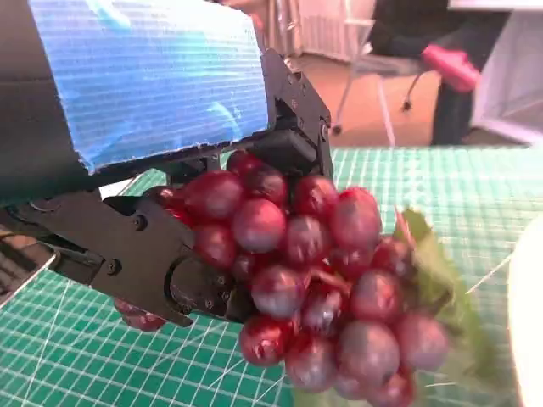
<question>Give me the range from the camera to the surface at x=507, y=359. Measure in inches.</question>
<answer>5.7</answer>
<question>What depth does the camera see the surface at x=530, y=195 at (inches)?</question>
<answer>9.1</answer>
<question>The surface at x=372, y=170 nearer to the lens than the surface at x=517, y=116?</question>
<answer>yes</answer>
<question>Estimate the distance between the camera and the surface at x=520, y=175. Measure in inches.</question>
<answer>9.9</answer>
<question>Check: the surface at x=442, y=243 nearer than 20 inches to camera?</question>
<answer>yes</answer>
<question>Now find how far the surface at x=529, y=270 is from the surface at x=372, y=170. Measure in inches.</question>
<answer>7.1</answer>
